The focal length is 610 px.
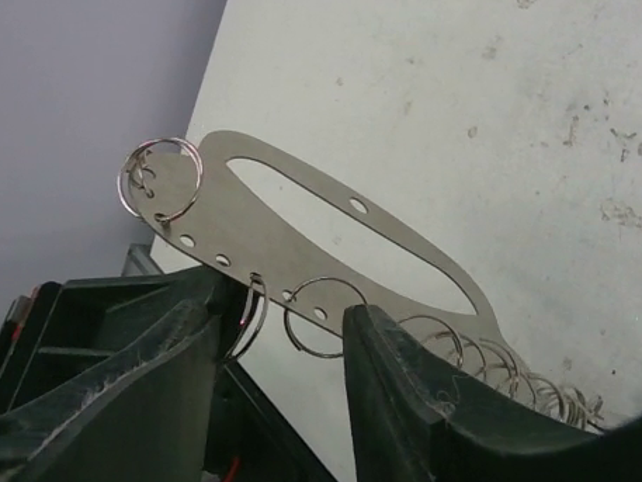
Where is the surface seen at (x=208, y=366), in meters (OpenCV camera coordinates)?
(-0.025, 0.028, 0.135)

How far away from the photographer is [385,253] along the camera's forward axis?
0.399 metres

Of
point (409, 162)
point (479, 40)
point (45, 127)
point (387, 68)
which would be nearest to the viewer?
point (479, 40)

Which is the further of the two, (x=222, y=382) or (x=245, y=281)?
(x=222, y=382)

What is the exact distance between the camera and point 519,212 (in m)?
0.328

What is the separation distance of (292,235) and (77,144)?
54.1 centimetres

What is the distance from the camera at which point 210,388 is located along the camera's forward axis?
0.135 metres

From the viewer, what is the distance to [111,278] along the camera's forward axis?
19.0cm

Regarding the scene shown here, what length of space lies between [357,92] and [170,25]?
29.8cm

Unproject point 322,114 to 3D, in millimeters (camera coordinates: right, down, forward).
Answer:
(1, -98, 471)

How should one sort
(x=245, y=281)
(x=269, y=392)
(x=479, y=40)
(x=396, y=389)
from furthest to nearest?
(x=269, y=392) > (x=479, y=40) > (x=245, y=281) > (x=396, y=389)

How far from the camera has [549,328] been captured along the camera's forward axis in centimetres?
30.5

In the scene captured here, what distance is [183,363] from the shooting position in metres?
0.104

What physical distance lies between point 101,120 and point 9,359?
19.59 inches

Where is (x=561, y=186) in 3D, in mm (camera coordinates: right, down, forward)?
(120, -28, 311)

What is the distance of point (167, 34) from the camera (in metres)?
0.642

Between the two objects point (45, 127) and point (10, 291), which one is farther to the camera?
point (10, 291)

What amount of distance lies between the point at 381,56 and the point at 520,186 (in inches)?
6.07

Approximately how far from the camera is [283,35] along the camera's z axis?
1.734 ft

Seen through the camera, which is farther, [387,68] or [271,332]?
[271,332]

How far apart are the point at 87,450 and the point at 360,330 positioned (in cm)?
6.5

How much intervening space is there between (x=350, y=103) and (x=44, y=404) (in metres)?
0.390

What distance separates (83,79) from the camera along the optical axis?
614mm
